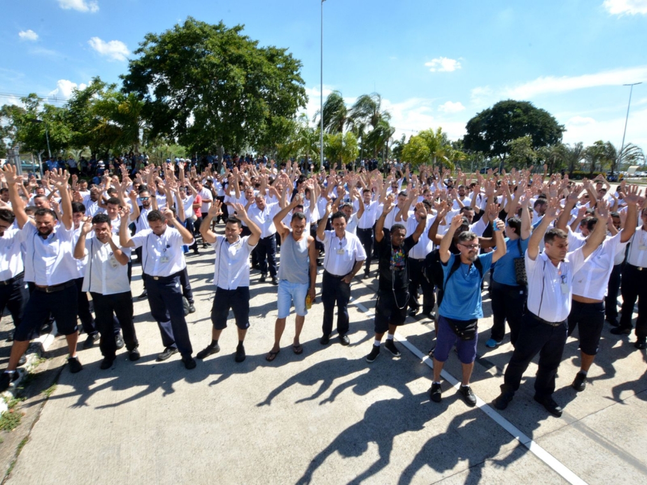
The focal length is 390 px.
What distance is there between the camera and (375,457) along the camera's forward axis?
137 inches

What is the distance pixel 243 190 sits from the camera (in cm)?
959

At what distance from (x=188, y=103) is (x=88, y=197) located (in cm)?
1793

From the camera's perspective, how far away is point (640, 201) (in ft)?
19.1

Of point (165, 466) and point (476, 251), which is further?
point (476, 251)

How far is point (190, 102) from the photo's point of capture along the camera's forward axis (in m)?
24.7

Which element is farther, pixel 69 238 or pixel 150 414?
pixel 69 238

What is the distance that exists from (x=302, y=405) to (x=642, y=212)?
565 cm

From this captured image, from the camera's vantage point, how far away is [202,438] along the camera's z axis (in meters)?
3.66

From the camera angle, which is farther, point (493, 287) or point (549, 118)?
point (549, 118)

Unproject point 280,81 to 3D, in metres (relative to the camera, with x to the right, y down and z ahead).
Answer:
(-2.97, -11.09, 26.54)

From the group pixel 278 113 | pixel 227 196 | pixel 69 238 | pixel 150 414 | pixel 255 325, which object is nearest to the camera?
pixel 150 414

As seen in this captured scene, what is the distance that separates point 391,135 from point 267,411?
3034cm

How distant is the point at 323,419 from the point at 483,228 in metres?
4.36

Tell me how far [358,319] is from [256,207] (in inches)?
130

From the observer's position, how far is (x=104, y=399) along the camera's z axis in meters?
4.22

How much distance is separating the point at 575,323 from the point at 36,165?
4512 centimetres

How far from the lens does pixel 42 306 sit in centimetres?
434

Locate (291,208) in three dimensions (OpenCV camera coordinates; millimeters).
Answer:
(-438, -461, 5219)

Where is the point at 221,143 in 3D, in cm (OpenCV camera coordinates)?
(-678, -659, 2557)

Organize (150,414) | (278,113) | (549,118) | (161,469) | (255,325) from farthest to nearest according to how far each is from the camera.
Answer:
(549,118), (278,113), (255,325), (150,414), (161,469)

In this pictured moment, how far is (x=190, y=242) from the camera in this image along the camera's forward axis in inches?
184

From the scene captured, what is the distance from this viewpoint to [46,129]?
87.3 feet
